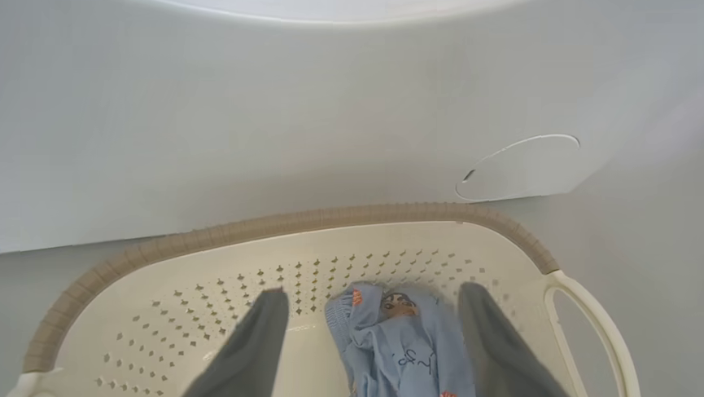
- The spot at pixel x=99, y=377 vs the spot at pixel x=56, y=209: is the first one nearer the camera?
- yes
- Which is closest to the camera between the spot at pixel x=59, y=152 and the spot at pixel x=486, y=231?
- the spot at pixel x=59, y=152
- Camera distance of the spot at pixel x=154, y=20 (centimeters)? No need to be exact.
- 17 cm
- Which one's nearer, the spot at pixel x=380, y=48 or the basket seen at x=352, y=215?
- the spot at pixel x=380, y=48
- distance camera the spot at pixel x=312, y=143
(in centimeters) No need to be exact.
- 27 cm
